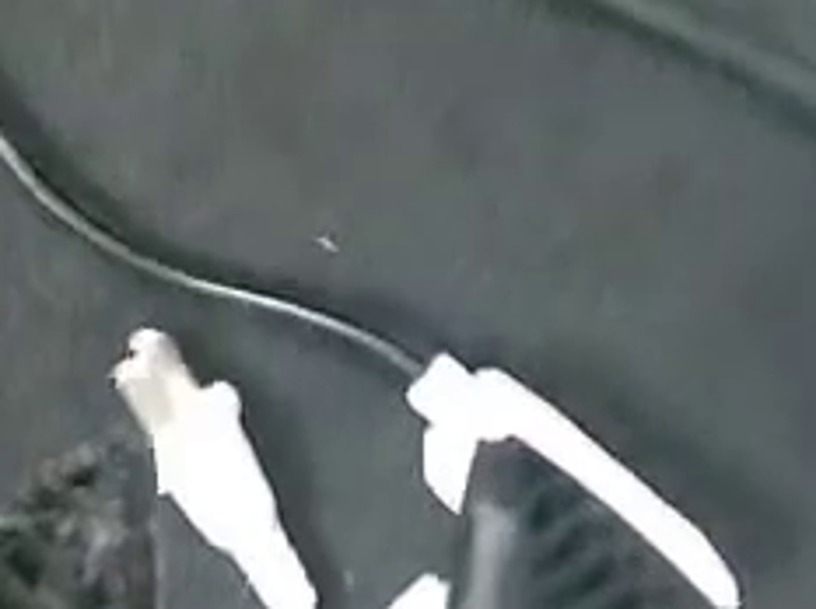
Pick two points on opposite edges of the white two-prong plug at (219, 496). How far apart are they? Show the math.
True size ≈ 5.2 cm
Endpoints: (153, 332), (264, 608)
Size in pixels = √((264 − 153)² + (608 − 332)²) = 297 px
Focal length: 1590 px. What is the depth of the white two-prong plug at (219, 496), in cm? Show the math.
Depth = focal length × true size / size in pixels = 1590 × 5.2 / 297 = 27.8 cm
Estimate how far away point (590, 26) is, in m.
0.253
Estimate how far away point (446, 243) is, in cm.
25.9
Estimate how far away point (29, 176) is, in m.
0.258
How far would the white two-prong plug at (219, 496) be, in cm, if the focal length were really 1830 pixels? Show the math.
Depth = focal length × true size / size in pixels = 1830 × 5.2 / 297 = 32.0 cm
